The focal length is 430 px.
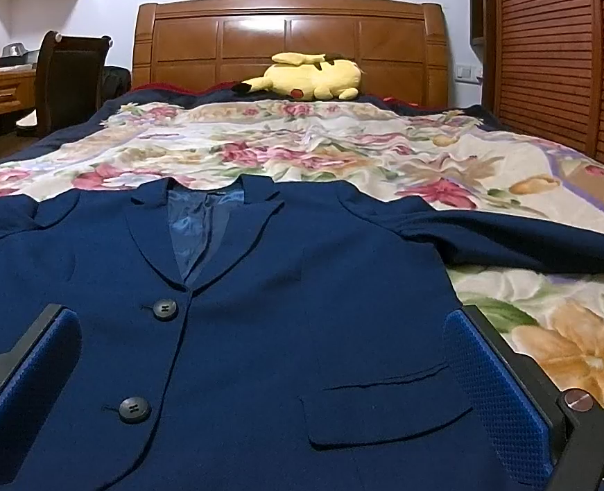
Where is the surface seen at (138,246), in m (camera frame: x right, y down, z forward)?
(-0.177, 0.004, 0.446)

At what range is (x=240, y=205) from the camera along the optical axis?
56.3cm

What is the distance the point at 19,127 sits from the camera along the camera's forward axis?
4.678 ft

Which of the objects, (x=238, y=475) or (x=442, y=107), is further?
(x=442, y=107)

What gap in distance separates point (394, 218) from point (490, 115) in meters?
1.213

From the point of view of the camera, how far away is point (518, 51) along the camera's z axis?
1.268m

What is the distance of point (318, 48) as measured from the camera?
173.7cm

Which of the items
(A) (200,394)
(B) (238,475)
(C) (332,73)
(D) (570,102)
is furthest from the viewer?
(C) (332,73)

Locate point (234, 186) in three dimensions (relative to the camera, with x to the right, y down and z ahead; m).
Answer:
(-0.104, -0.090, 0.656)

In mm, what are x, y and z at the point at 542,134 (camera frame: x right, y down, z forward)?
(773, -323, 1180)

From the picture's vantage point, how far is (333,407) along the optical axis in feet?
0.752

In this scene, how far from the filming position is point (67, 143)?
1.068 meters

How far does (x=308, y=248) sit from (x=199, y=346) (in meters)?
0.172

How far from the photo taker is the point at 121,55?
1.843 meters

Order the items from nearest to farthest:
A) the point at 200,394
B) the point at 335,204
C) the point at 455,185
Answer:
1. the point at 200,394
2. the point at 335,204
3. the point at 455,185

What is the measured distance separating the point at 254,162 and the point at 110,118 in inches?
34.04

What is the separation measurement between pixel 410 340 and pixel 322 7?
1.804 m

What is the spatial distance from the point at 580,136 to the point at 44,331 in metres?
1.220

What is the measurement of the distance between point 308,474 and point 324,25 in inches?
73.75

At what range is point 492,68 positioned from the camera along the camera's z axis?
1.461 metres

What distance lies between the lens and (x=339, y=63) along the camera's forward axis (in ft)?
5.324

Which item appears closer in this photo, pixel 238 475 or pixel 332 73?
pixel 238 475
